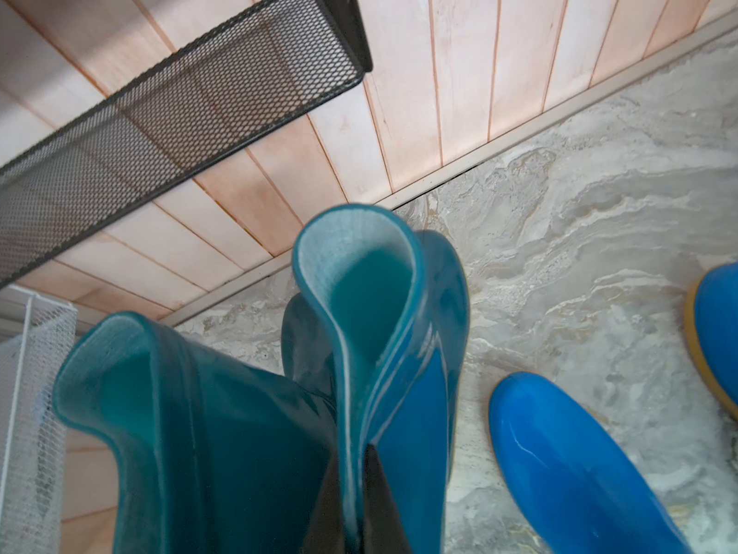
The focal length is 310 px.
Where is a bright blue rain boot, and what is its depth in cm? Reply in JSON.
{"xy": [581, 493], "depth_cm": 22.6}
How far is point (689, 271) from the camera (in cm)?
29.5
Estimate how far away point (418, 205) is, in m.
0.396
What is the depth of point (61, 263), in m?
0.340
